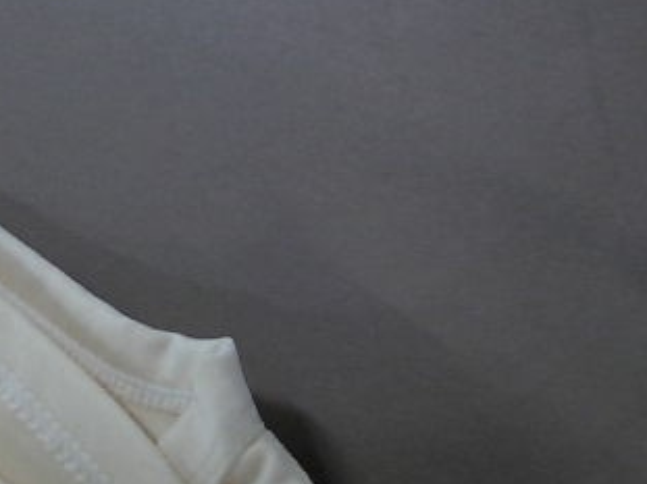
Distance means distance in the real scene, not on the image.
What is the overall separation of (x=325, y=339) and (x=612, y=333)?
0.197 ft

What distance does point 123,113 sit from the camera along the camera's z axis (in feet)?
0.768

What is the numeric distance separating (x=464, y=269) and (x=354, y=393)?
0.116 ft

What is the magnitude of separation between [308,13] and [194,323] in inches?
2.94

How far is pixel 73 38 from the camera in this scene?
9.54 inches

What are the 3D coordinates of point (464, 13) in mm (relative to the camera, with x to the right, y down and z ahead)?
(30, -48, 210)

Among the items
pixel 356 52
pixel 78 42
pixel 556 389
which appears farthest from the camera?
pixel 78 42

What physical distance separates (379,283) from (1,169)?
10.4 centimetres

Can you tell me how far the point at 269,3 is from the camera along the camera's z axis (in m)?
0.226

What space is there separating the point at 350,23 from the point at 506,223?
57 millimetres

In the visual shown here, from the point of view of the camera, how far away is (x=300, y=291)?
21.3cm

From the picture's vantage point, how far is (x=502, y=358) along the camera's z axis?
0.195m

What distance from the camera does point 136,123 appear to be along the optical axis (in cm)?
23.3

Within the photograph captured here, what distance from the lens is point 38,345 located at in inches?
8.07

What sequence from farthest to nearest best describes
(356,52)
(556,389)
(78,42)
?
(78,42) → (356,52) → (556,389)

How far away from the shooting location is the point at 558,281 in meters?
0.194

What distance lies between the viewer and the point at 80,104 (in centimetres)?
23.9

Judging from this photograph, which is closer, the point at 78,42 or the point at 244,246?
the point at 244,246

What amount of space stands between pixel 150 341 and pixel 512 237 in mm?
80

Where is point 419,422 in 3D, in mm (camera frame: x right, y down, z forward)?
(20, 38, 199)

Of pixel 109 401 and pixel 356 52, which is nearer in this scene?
pixel 109 401

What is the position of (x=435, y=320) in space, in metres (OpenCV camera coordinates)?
(0.024, 0.017, 0.201)
